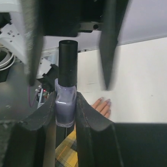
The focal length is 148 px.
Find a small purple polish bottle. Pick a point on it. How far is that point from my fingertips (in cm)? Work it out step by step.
Where the fingertips would meet: pixel (66, 95), depth ≈ 14.9 cm
Small purple polish bottle: pixel (65, 109), depth ≈ 11.6 cm
Ahead = object depth − fingertip depth = 11.6 − 14.9 = -3.3 cm
Right of the fingertips ≈ -0.1 cm
Down from the fingertips ≈ 0.7 cm
Straight-line distance = √(ahead² + right² + down²) = √((-3.3)² + (-0.1)² + 0.7²) = 3.4 cm
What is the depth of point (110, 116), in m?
0.507
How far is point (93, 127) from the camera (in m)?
0.065
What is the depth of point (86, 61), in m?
0.708
